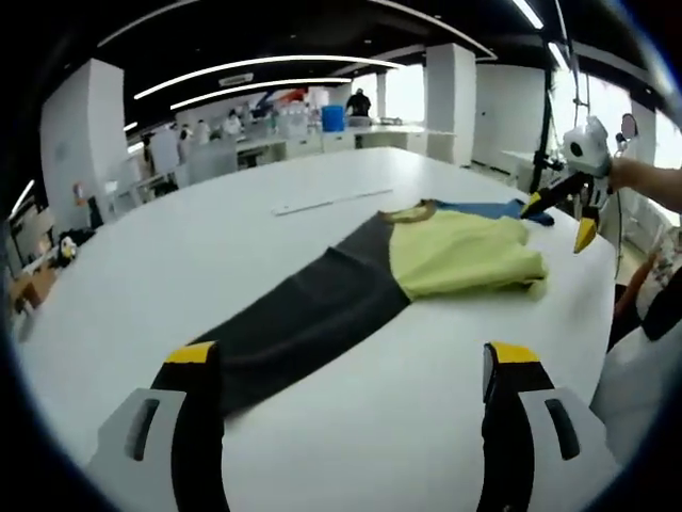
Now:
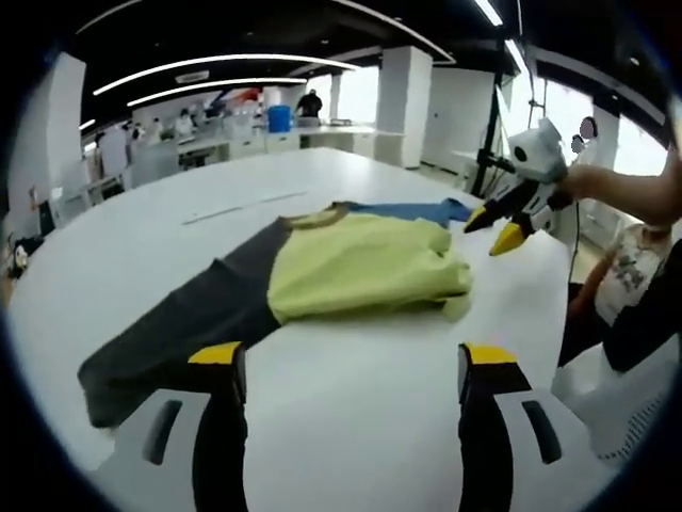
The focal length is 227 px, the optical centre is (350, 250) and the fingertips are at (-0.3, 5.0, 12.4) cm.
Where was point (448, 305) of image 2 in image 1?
[534, 286]
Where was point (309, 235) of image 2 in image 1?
[411, 228]
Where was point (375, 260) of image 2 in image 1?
[480, 249]
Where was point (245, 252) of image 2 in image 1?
[356, 242]
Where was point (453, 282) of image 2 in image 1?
[538, 267]
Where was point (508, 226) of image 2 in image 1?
[584, 222]
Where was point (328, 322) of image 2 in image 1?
[448, 300]
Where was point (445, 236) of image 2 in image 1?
[525, 231]
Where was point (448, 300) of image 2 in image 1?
[534, 281]
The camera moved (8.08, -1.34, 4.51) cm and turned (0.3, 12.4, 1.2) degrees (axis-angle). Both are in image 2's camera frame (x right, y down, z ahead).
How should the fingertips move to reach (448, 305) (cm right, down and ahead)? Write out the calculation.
In image 1: (534, 286)
Lens distortion: too large to triangulate
Depth by eye ≈ 21.9 cm
Right of the camera ≈ 10.4 cm
Down from the camera ≈ 5.8 cm
Offset = (right, down, depth) - fingertips = (10.4, 5.8, 21.9) - (-0.3, 5.0, 12.4) = (10.7, 0.8, 9.5) cm
Is that point where the fingertips would close? no
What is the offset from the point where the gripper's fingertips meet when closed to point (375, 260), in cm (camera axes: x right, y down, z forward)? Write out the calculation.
In image 1: (480, 249)
Lens distortion: too large to triangulate
Depth by eye ≈ 24.1 cm
Right of the camera = (x - centre x) · depth / focal length = (375 - 350) · 24.1 / 227 = 2.7 cm
Down from the camera = (y - centre y) · depth / focal length = (260 - 250) · 24.1 / 227 = 1.1 cm
Offset = (right, down, depth) - fingertips = (2.7, 1.1, 24.1) - (-0.3, 5.0, 12.4) = (3.0, -3.9, 11.7) cm
Is that point where the fingertips would close? no
